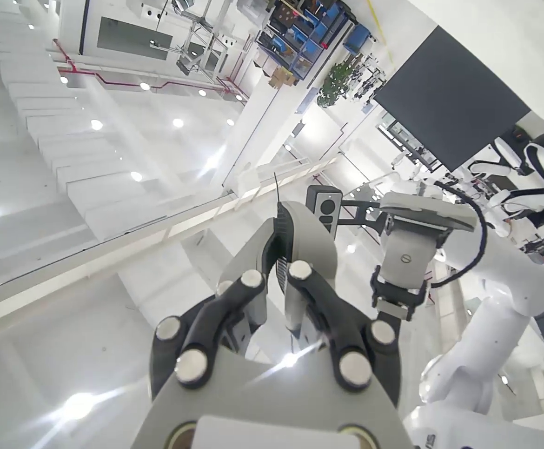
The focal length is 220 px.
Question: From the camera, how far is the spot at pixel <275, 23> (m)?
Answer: 3.382m

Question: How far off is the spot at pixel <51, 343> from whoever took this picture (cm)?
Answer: 217.0cm

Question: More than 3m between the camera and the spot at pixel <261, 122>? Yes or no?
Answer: yes

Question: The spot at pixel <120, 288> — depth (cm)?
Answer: 278.8cm

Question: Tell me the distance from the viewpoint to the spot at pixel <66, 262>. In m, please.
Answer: 2.492m

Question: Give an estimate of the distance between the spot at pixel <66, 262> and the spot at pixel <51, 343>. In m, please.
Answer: 0.866m

